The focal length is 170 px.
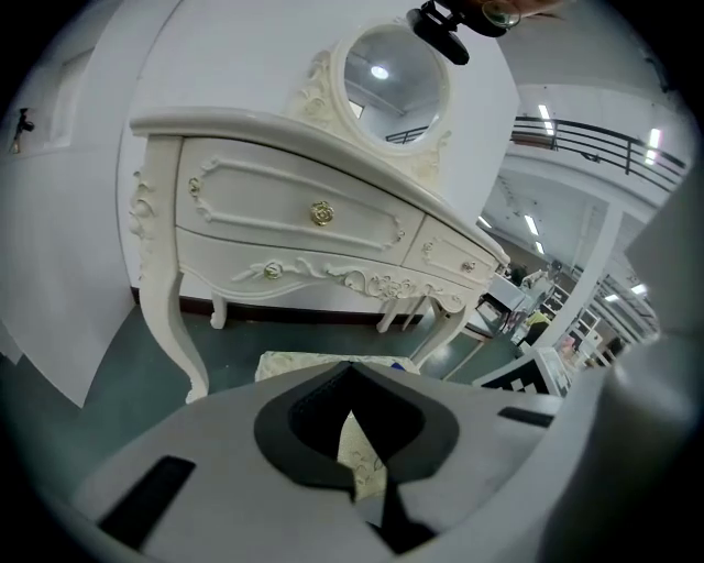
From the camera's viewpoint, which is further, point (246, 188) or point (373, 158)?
point (373, 158)

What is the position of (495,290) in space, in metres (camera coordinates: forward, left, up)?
(1.686, -1.796, -0.116)

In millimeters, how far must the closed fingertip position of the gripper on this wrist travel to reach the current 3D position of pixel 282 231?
183

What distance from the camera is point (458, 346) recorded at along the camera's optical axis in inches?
48.83

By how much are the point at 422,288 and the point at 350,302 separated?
1.987 feet

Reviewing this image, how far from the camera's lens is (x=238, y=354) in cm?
61.2

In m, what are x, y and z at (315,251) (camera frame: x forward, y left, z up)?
(0.255, 0.055, 0.047)

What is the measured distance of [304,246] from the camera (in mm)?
238

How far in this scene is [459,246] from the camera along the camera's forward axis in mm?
361

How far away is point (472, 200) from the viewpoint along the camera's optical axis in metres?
0.817

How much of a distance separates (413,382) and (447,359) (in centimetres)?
131.6

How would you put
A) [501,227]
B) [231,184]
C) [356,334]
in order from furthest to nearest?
[501,227], [356,334], [231,184]

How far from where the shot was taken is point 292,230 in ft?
0.692

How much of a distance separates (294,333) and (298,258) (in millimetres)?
699

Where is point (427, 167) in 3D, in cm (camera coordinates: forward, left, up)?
(60.8, -33.5, 49.8)

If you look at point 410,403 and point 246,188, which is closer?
point 410,403

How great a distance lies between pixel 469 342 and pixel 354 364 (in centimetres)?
178.2

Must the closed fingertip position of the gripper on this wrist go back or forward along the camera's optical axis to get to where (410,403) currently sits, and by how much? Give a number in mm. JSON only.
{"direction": "back", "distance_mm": 50}

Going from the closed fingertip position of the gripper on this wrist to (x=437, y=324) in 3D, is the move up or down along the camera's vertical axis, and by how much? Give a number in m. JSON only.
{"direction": "down", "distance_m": 0.153}

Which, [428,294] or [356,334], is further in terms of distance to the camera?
[356,334]

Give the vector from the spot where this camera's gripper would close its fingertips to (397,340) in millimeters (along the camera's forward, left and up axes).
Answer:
(972, -314, -349)

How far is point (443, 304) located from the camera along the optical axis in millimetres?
458

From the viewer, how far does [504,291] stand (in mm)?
1586

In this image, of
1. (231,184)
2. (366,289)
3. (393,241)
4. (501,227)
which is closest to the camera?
(231,184)

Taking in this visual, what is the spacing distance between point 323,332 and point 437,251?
29.60 inches

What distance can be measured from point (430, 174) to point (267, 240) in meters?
0.760

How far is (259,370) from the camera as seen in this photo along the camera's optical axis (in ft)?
0.788
